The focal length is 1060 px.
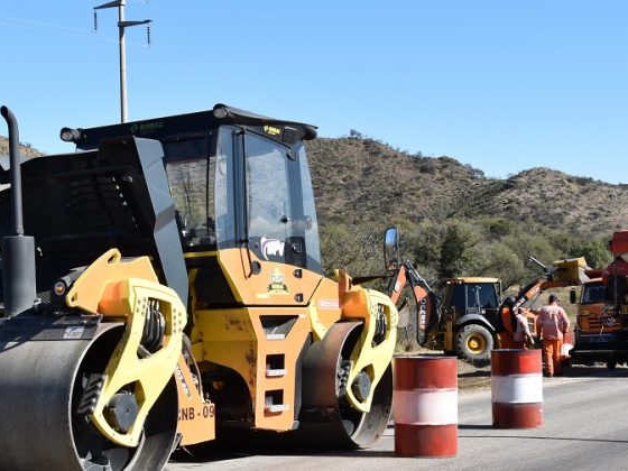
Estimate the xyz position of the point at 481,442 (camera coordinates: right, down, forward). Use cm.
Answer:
(180, 222, 1134)

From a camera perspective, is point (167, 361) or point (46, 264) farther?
point (46, 264)

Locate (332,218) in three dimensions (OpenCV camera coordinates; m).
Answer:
(1.09, -1.03, 62.35)

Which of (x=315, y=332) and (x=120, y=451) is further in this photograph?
(x=315, y=332)

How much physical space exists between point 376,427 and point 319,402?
135cm

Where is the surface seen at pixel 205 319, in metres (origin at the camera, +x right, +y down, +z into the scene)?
(-0.97, 0.75, 9.43)

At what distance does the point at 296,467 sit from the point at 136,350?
2776 mm

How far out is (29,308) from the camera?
771 centimetres

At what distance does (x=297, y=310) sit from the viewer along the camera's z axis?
1016 cm

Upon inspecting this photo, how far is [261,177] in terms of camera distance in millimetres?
9905

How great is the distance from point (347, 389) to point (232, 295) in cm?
180

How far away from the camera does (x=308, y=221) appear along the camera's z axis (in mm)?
10672

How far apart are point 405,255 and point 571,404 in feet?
87.0

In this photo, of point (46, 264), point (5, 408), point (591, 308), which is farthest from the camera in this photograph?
point (591, 308)

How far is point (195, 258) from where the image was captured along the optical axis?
936 centimetres

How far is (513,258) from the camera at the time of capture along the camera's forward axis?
158ft

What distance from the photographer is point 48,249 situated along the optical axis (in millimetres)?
9321

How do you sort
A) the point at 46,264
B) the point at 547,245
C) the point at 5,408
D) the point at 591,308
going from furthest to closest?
1. the point at 547,245
2. the point at 591,308
3. the point at 46,264
4. the point at 5,408

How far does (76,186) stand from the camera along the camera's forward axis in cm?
909

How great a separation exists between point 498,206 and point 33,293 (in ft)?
220

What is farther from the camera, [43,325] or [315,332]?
[315,332]

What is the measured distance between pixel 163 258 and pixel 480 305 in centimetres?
1880

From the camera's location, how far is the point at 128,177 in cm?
871
